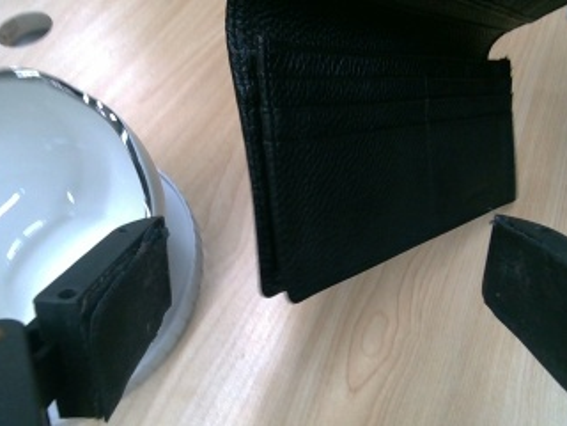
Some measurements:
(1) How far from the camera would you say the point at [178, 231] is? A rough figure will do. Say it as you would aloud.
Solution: Twenty-three centimetres.
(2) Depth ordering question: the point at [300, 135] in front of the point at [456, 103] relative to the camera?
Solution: Yep.
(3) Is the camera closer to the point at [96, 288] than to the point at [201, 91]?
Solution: Yep.
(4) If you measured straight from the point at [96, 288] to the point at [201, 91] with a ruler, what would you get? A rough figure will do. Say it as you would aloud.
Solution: Twenty-six centimetres.
